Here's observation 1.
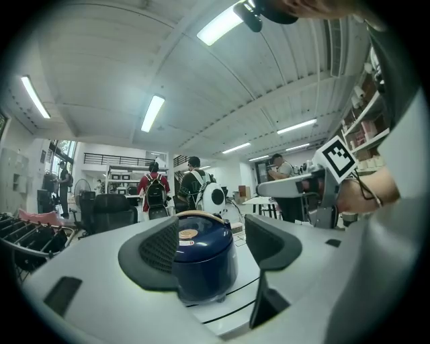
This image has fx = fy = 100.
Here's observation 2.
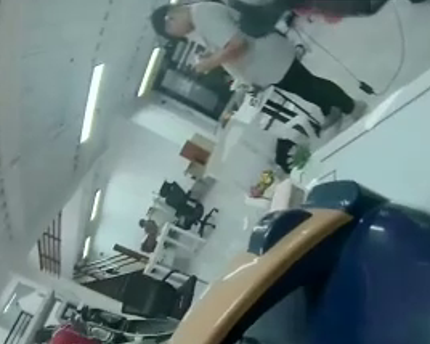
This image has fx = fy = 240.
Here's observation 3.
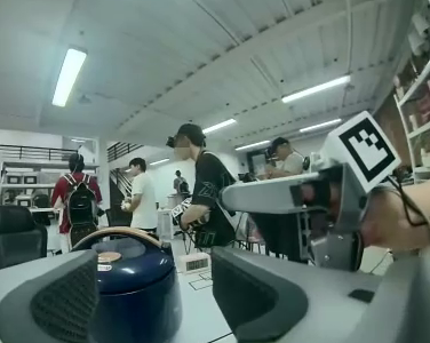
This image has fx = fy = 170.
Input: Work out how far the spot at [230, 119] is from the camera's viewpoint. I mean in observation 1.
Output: 2.40 m
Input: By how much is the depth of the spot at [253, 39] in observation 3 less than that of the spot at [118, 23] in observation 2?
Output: 1.65 m
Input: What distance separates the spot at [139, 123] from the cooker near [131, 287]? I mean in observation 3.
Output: 3.59 m
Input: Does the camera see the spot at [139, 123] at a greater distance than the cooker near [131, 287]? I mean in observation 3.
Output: Yes
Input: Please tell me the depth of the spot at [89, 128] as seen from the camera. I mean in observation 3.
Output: 3.07 m
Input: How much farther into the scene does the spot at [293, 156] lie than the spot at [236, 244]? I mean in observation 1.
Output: 3.76 m
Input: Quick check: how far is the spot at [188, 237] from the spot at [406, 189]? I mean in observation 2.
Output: 3.98 m
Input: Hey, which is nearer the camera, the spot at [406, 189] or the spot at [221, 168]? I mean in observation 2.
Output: The spot at [406, 189]
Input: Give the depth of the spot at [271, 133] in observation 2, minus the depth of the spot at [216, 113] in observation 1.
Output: -0.69 m
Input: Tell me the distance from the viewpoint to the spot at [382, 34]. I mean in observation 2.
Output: 1.98 m
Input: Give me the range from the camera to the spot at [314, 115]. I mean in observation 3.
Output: 4.79 m
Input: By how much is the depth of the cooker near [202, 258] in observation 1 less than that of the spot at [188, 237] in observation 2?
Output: 3.90 m
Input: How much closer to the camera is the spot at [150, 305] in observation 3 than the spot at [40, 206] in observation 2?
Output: 3.23 m
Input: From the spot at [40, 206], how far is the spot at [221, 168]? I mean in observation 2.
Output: 3.56 m
